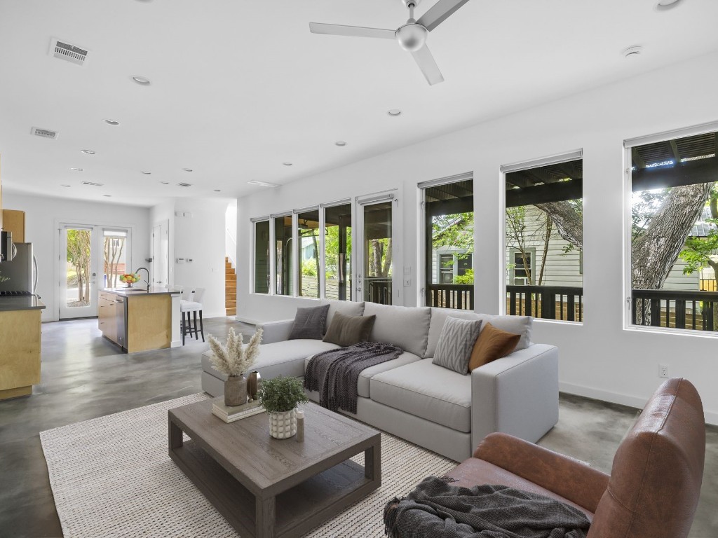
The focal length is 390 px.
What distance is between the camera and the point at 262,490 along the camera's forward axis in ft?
5.18

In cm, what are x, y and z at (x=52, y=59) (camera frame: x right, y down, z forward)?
(-240, -165, 314)

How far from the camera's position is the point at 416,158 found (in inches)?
201

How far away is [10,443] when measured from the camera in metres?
2.83

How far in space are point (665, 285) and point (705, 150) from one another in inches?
46.4

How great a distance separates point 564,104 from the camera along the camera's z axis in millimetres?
3745

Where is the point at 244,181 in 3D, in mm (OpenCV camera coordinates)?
(-2165, -1658, 7443)

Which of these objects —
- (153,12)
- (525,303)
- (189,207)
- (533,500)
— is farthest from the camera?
(189,207)

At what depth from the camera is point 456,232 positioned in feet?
15.8

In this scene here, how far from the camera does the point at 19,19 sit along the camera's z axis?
2667 mm

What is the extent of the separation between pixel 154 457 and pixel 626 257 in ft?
13.4

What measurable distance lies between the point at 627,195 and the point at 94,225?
1082 cm

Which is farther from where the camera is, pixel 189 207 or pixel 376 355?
pixel 189 207

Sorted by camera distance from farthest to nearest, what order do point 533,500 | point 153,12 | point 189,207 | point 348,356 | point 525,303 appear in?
point 189,207 → point 525,303 → point 348,356 → point 153,12 → point 533,500

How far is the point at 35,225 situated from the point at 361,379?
31.2 feet

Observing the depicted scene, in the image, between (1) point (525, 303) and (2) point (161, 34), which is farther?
(1) point (525, 303)

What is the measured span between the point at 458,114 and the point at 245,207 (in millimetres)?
5749

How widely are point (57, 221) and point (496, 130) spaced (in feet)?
32.0

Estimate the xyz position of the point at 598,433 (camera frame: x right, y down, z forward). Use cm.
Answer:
(178, 122, 278)

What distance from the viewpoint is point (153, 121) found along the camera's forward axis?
4.45 metres

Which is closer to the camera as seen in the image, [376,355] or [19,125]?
[376,355]

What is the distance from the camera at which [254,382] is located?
95.3 inches

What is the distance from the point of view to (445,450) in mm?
2411
